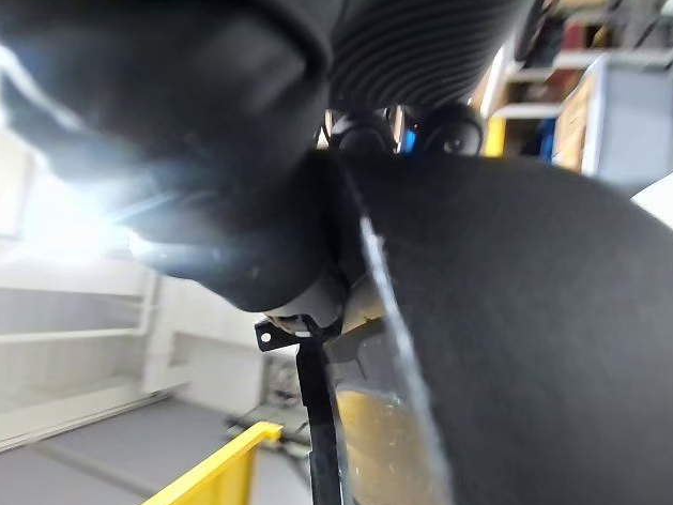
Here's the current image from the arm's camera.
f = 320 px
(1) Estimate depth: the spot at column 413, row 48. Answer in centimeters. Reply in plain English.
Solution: From the viewpoint of this photo, the spot at column 413, row 48 is 6.7 centimeters away.
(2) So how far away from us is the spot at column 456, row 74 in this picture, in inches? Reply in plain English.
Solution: Seen from the camera, the spot at column 456, row 74 lies at a depth of 2.9 inches.
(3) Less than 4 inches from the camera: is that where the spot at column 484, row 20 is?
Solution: yes
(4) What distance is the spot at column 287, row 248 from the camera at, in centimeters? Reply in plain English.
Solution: From the lens, the spot at column 287, row 248 is about 7.0 centimeters away.
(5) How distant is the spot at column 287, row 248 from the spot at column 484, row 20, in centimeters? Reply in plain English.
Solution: The actual distance between the spot at column 484, row 20 and the spot at column 287, row 248 is close to 5.8 centimeters.
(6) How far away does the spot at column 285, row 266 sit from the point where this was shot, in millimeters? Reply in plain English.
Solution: The spot at column 285, row 266 lies at roughly 73 millimeters from the camera.
